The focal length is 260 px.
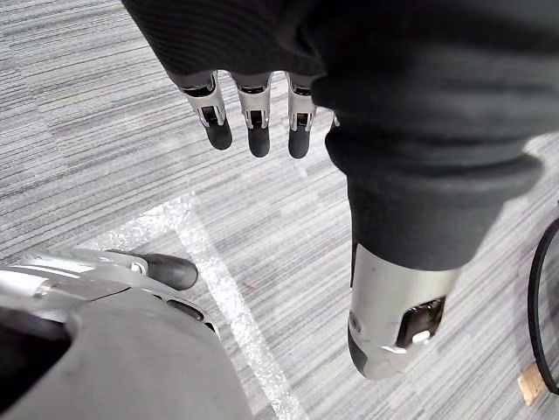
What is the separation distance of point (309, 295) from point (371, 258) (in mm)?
570

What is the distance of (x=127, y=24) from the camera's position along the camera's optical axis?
0.566 meters

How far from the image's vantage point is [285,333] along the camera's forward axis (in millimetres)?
600

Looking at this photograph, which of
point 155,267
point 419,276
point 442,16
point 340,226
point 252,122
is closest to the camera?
point 442,16

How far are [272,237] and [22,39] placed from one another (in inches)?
24.89

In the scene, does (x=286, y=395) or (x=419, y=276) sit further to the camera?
(x=286, y=395)

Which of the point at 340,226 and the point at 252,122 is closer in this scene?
the point at 252,122

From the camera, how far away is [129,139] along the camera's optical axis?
54.3 cm

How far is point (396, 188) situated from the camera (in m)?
0.062

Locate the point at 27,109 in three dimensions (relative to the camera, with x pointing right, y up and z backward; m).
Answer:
(-0.492, 0.205, -0.497)

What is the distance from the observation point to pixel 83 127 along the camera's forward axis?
52.3 cm

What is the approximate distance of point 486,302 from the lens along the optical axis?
0.795m

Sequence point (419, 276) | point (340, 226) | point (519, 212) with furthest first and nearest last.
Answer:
point (519, 212) > point (340, 226) > point (419, 276)

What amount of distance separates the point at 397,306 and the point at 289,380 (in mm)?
612

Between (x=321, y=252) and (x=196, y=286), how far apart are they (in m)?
0.293

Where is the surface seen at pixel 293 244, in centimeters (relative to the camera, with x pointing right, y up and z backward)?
(1.6, -6.3, -62.3)

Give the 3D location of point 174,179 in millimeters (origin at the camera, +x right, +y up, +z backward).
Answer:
(-238, 80, -559)

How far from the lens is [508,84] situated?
4.7 cm

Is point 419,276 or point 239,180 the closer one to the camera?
point 419,276

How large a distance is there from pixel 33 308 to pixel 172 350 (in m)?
0.094

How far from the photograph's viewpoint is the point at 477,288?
0.790 meters

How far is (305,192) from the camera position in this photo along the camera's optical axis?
2.120ft

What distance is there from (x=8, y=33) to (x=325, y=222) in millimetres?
754
